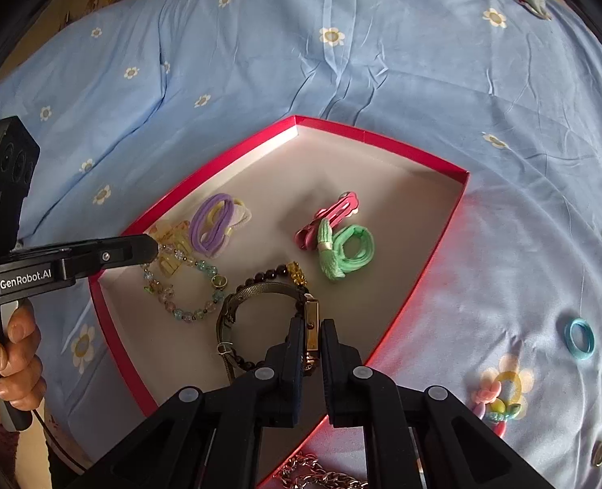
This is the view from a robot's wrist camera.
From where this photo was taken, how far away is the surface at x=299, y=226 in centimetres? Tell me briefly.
Close to 19.1 centimeters.
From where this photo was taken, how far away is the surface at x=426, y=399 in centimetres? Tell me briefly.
Close to 6.0 centimeters.
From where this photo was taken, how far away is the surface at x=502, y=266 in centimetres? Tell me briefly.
Close to 13.9 centimeters.
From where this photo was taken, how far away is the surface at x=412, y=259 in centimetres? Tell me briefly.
Close to 15.6 centimeters.
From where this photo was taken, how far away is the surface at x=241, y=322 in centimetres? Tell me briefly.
Close to 14.4 centimeters.
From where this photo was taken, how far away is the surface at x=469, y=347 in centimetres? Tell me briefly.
Close to 11.1 centimeters.
